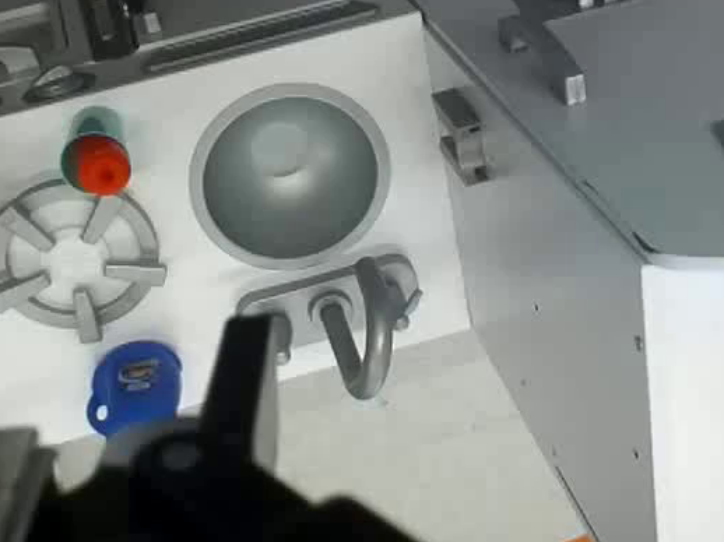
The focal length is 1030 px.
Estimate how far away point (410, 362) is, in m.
1.490
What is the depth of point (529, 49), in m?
0.709
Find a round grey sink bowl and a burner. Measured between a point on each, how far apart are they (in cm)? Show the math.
Round grey sink bowl: pixel (291, 154), depth ≈ 86.2 cm
Burner: pixel (67, 238), depth ≈ 79.9 cm
Difference in the image plane ≈ 18.3 cm
Depth difference = 86.2 - 79.9 = 6.3 cm
Straight-line distance = sqrt(difference in the image plane^2 + depth difference^2) = sqrt(18.3^2 + 6.3^2) = 19.4 cm
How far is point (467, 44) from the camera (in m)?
0.739
